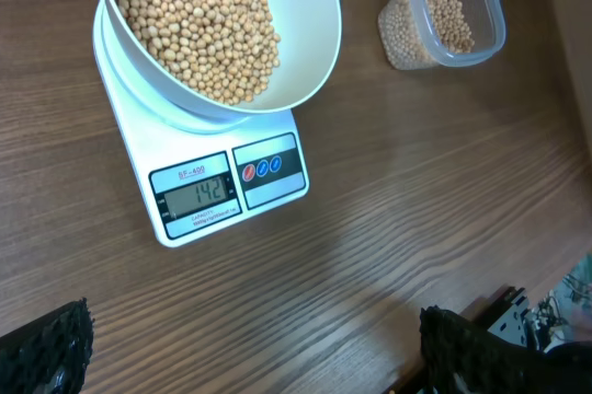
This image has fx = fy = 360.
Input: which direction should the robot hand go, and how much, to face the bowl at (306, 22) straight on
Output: 33mm to the right and 74mm up in the gripper's own frame.
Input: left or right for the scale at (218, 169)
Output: Going by the photo, left.
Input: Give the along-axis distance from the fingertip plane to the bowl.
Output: About 248mm along the axis.
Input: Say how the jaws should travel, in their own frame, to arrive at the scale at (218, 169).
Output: The hand-frame displacement from the fingertips to the scale at (218, 169) is 38mm to the left, 36mm down and 204mm forward.
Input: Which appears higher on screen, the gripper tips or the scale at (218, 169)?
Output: The scale at (218, 169) is higher in the picture.
